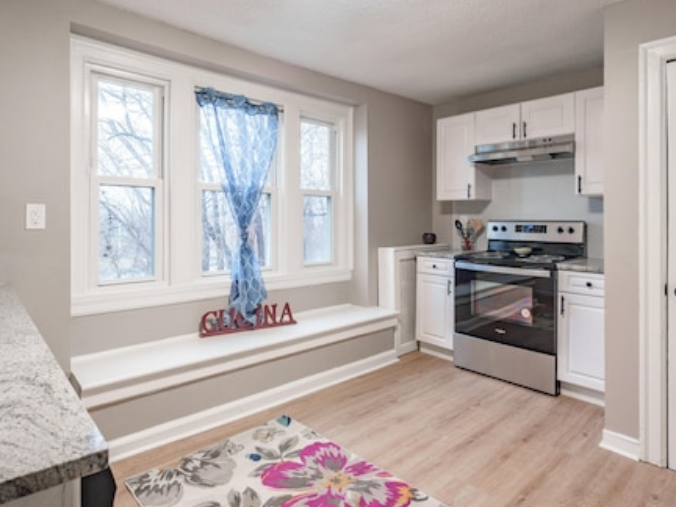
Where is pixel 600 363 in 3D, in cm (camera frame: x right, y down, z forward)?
(167, 69, 302)

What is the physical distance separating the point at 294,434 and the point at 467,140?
2.76m

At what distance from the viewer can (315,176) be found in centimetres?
383

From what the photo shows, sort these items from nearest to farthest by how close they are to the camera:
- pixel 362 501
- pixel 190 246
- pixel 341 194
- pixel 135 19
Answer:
pixel 362 501, pixel 135 19, pixel 190 246, pixel 341 194

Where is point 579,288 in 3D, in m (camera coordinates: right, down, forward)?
(1.58, 0.22, 3.08)

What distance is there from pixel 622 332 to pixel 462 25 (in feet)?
6.29

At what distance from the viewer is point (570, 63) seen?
3.32 metres

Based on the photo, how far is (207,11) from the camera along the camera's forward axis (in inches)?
95.6

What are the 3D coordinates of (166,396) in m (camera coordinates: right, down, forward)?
(-0.94, 0.78, 2.51)

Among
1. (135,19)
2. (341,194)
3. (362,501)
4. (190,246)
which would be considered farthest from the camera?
(341,194)

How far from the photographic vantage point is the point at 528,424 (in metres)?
2.80

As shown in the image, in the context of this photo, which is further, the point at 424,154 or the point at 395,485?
the point at 424,154

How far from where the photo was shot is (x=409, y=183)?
431 cm

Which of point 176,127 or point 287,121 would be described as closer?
point 176,127

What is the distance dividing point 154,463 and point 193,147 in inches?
73.9

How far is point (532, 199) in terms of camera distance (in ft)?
12.9

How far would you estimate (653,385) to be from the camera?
2356 millimetres

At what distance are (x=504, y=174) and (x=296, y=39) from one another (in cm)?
227

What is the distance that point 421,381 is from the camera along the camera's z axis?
3.49 meters

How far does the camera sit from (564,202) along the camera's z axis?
3.76m

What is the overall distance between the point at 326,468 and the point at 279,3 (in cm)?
238

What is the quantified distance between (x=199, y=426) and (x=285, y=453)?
1.87 ft
